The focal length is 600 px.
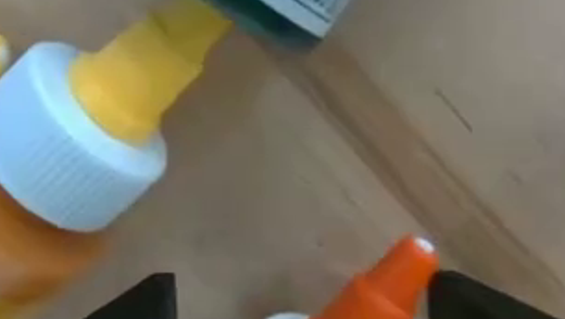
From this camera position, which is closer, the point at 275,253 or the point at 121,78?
the point at 121,78

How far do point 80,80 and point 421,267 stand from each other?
5.6 cm

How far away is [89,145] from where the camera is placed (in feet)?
0.248

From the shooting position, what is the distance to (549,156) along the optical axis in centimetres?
9.1

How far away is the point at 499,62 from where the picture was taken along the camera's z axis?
3.49 inches

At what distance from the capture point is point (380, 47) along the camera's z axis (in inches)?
3.57

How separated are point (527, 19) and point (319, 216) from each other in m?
0.042

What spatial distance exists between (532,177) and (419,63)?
24 millimetres

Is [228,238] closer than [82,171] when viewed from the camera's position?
No

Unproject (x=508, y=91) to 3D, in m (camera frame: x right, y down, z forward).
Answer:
(0.033, -0.010, 0.089)

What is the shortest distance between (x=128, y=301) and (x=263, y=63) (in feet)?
0.136

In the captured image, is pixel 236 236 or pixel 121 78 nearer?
pixel 121 78

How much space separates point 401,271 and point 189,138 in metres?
0.040

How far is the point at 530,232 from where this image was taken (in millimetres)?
94

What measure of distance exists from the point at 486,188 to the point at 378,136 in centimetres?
1.8

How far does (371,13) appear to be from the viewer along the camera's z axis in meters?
0.090

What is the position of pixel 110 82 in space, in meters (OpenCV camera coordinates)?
(-0.022, -0.010, 0.078)

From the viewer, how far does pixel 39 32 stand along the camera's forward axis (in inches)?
3.94

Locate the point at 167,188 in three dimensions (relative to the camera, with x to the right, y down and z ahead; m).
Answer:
(-0.019, 0.005, 0.101)

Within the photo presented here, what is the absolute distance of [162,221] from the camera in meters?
0.103

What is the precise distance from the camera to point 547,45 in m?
0.087
